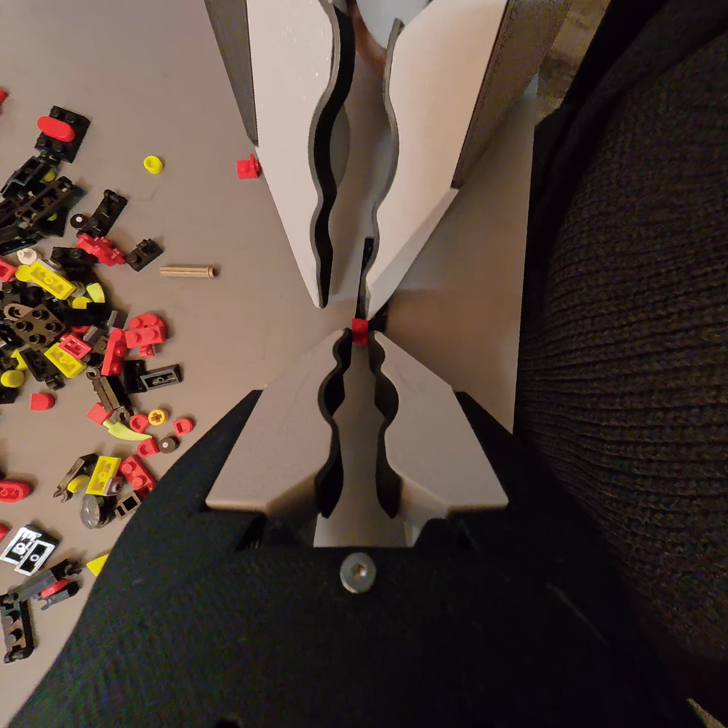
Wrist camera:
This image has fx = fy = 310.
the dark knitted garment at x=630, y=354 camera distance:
109 mm.
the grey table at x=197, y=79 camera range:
160 mm.
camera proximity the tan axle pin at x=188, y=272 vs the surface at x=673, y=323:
The surface at x=673, y=323.
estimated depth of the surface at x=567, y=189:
151 mm.
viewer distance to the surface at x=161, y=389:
149 mm.
